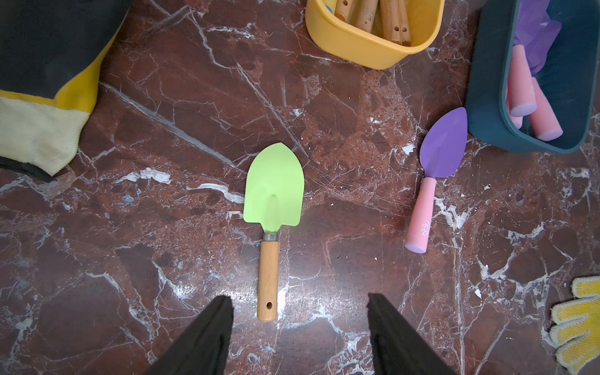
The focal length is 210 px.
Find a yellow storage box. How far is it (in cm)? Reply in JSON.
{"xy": [340, 39], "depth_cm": 24.5}
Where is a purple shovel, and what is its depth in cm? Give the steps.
Position in the image: (444, 143)
Opposite edges: (405, 245), (459, 107)
Apparent span = sqrt((459 - 405)**2 + (245 - 107)**2) = 148 px
Actual span ~ 21.2 cm
Distance = focal length * actual span / apparent span = 210 * 21.2 / 148 = 30.1 cm
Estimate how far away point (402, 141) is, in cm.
31.0
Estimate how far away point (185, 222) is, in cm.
24.6
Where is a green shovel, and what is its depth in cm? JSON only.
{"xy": [276, 175], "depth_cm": 26.4}
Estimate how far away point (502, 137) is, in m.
0.298
